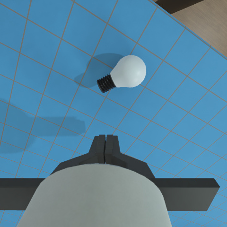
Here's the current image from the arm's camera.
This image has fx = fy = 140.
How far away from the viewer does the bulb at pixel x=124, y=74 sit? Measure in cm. From where the picture was taken, the bulb at pixel x=124, y=74 is about 9.6 centimetres away.
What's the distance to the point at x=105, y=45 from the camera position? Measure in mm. From the lens, the point at x=105, y=45 is about 107 millimetres away.
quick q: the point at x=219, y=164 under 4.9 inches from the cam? No.
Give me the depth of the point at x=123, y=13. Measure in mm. Relative to the camera, the point at x=123, y=13 sits at a depth of 97 millimetres.
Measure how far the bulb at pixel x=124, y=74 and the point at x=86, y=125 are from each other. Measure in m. The bulb at pixel x=124, y=74 and the point at x=86, y=125 sit about 0.070 metres from each other.
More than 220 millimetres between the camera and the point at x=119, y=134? No.
